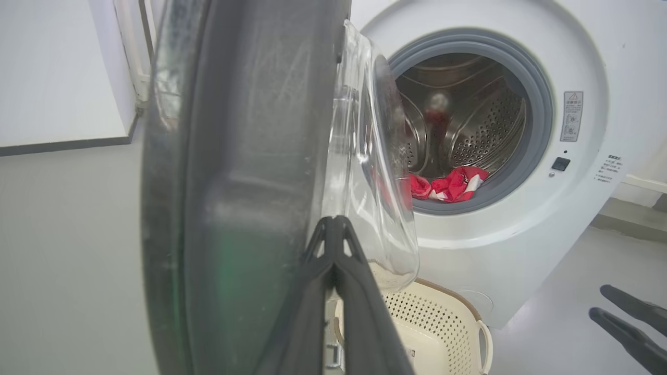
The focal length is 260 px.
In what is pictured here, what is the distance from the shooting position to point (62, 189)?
102.1 centimetres

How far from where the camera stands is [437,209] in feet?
1.829

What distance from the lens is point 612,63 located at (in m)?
0.338

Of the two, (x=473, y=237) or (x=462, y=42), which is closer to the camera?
(x=462, y=42)

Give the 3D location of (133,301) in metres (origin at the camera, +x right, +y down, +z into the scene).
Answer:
(-0.531, 0.266, 0.643)

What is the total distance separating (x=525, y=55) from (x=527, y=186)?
0.234 metres

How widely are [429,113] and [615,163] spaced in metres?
0.490

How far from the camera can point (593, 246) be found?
1.064 m

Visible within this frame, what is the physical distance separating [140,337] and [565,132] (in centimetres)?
96.9

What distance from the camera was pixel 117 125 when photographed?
4.499 feet

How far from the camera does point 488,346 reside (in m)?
0.480

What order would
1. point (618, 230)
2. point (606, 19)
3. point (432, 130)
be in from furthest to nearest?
1. point (618, 230)
2. point (432, 130)
3. point (606, 19)

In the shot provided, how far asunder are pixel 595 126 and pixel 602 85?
0.068 meters

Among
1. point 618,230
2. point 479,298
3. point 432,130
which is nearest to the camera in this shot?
point 479,298

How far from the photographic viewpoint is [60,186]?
1.038 m

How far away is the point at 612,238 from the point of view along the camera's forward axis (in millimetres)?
1120

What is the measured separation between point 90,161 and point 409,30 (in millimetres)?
1619

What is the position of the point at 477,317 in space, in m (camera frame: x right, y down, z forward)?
(0.312, 0.256, 0.547)

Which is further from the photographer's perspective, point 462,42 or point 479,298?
point 479,298

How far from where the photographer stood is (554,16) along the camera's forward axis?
342mm

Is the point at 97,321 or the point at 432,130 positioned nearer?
the point at 97,321

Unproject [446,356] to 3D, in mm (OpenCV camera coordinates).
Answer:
(270, 378, 603)

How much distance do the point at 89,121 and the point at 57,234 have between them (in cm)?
83.1
